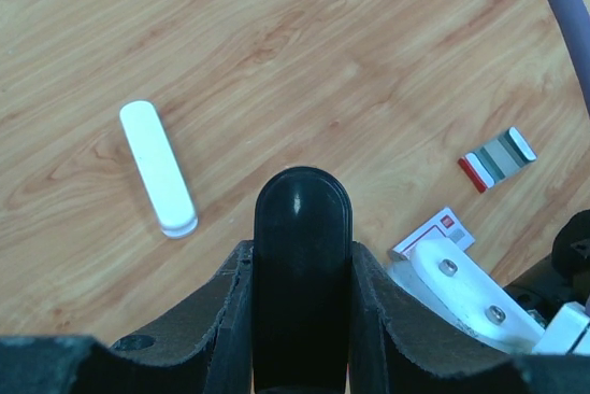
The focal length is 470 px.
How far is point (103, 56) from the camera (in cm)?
42.5
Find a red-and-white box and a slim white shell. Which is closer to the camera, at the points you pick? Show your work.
Red-and-white box: at (498, 159), depth ≈ 44.1 cm
Slim white shell: at (158, 182), depth ≈ 34.5 cm
Depths: 34.5 < 44.1
Answer: slim white shell
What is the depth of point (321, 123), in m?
0.43
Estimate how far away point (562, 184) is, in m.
0.45
